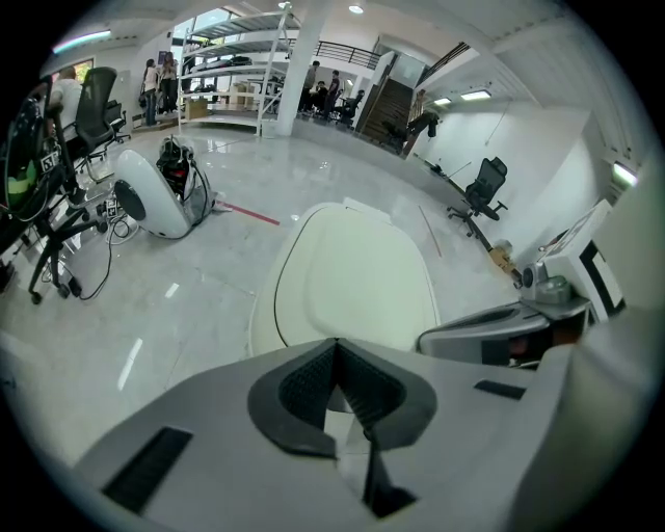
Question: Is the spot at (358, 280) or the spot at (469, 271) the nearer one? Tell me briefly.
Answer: Looks like the spot at (358, 280).

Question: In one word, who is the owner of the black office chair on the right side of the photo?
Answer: Unknown

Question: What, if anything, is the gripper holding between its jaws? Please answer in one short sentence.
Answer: The gripper does not appear to be holding anything.

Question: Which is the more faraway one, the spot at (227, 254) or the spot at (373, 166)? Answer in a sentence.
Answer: The spot at (373, 166), it's more distant.

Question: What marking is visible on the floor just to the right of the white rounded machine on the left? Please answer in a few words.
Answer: A straight red line

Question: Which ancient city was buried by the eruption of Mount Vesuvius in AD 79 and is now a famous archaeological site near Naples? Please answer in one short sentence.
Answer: The city was Pompeii.

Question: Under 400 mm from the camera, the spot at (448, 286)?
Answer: no

